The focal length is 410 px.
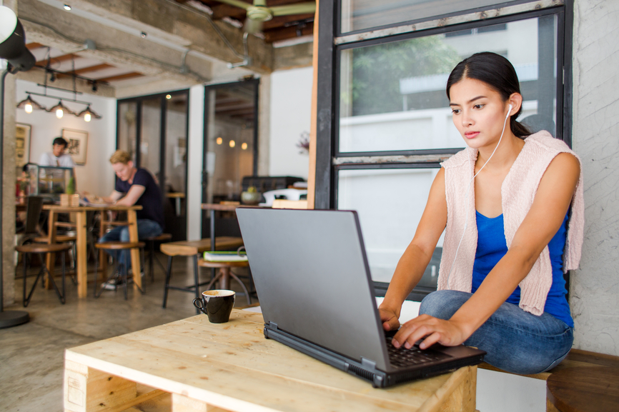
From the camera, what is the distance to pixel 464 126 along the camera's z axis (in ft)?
4.00

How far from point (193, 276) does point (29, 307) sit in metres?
1.79

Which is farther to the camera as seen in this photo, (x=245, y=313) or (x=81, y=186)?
(x=81, y=186)

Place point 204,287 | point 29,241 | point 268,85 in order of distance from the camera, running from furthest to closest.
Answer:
1. point 268,85
2. point 29,241
3. point 204,287

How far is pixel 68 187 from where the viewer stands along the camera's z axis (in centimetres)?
436

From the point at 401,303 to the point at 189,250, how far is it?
8.74ft

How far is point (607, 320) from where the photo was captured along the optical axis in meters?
1.48

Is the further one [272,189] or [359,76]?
[272,189]

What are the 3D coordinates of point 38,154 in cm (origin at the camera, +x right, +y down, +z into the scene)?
(-509, -97, 777)

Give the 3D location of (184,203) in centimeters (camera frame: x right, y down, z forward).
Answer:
(-238, -5, 782)

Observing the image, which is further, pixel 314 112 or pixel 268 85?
pixel 268 85

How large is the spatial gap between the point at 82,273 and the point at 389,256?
345 cm

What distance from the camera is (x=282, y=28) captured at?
20.5 ft

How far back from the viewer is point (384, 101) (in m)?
2.03

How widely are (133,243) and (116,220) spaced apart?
2.30 meters

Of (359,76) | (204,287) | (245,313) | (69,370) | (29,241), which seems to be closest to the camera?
(69,370)

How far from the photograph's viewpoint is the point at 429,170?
1869mm

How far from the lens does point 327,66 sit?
2.05 m

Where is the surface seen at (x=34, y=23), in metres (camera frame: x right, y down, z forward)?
(-3.38, -2.24, 5.08)

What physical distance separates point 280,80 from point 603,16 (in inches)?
224

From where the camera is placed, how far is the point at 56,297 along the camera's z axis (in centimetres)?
407

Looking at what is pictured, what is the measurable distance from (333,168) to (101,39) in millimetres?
5402

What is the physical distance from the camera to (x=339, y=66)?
2.06 m
